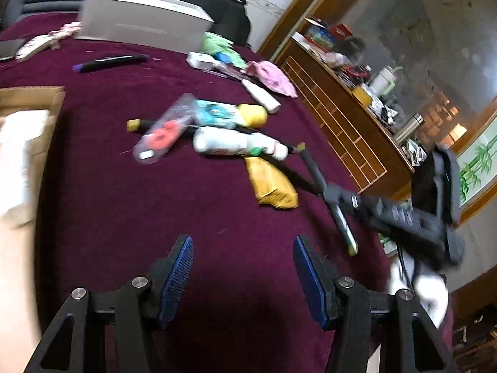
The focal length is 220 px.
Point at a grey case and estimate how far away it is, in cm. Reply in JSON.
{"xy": [140, 21], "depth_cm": 30.8}
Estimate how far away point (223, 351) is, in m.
0.15
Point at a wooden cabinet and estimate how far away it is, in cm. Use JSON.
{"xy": [339, 114], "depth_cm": 95.5}
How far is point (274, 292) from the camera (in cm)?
20.8
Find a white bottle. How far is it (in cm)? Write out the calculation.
Location: (236, 143)
Edges: (239, 155), (242, 132)
Size in pixels = sqrt((242 - 239)**2 + (155 - 132)**2) = 23 px
Actual size ~ 3.1 cm
Distance = focal length * actual size / size in pixels = 220 * 3.1 / 23 = 29.7 cm
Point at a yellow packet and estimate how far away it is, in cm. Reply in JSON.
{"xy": [272, 186], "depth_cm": 25.9}
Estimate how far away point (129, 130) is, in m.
0.23
